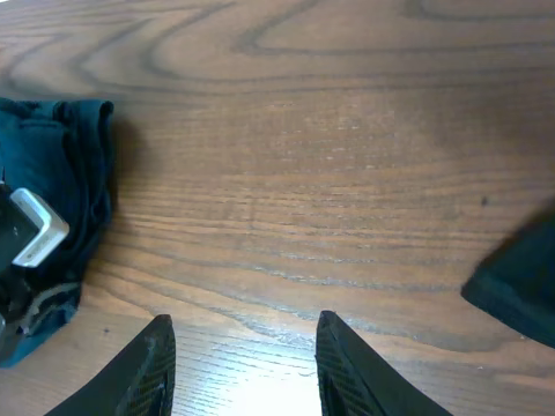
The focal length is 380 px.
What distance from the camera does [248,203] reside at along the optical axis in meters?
0.306

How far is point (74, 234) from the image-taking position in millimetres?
322

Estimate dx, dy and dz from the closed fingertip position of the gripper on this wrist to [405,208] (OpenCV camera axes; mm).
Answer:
(98, -34, 177)

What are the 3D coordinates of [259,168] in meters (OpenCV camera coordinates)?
(-0.015, -0.033, 0.307)

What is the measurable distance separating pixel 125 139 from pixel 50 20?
0.195m

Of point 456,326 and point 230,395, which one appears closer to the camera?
point 456,326

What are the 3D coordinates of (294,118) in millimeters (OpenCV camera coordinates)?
(13, -72, 304)

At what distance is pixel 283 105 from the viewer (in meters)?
0.308

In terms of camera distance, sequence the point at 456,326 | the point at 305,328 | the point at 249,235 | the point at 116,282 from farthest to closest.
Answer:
1. the point at 116,282
2. the point at 249,235
3. the point at 305,328
4. the point at 456,326

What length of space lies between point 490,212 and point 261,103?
0.185m

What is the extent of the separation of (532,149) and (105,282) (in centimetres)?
34.9

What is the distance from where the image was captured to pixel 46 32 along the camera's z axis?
0.403 metres

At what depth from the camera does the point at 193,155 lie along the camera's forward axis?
1.070 feet

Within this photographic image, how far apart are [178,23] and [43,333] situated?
0.315 m

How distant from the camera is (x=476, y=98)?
0.267 m

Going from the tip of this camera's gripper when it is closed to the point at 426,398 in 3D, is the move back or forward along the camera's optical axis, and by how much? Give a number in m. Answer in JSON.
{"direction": "back", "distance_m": 0.035}

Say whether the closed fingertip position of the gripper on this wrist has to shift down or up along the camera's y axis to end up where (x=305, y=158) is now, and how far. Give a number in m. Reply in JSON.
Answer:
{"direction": "up", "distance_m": 0.073}

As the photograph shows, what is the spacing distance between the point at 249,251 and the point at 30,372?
0.854 feet

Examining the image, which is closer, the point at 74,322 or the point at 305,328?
the point at 305,328

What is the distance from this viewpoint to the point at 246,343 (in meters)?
0.290

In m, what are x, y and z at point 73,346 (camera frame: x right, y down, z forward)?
(-0.193, 0.131, 0.337)

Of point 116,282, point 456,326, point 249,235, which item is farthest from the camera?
point 116,282

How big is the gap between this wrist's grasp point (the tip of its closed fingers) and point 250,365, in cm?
21.2

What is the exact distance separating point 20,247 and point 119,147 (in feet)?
0.487

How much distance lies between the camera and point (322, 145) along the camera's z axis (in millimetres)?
294

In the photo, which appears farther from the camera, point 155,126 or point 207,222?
point 155,126

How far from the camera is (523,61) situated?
0.263m
